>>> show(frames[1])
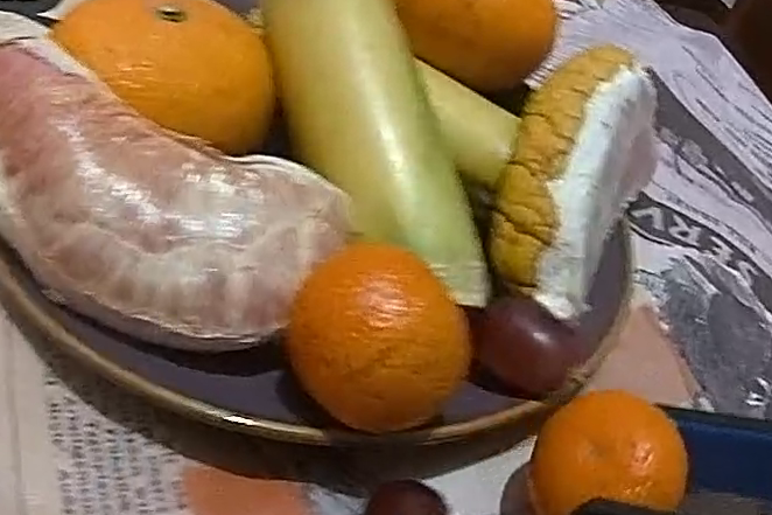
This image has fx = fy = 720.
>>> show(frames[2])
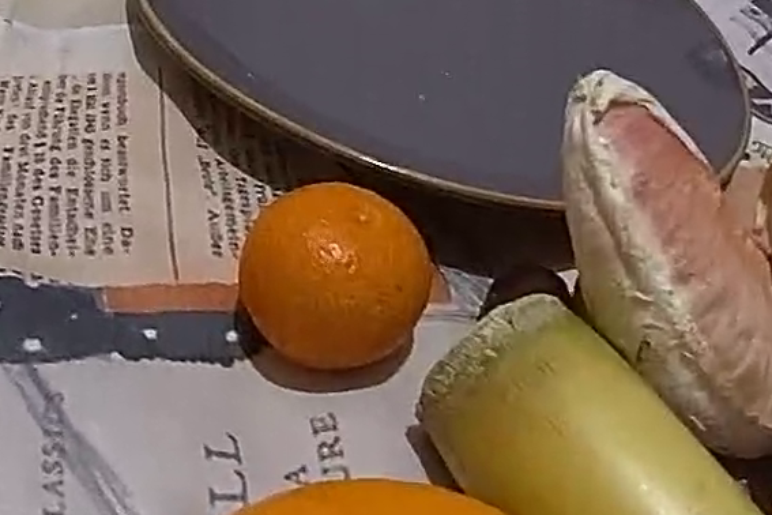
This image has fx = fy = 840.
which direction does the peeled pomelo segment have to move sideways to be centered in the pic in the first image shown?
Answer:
right
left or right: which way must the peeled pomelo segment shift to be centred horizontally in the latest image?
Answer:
left
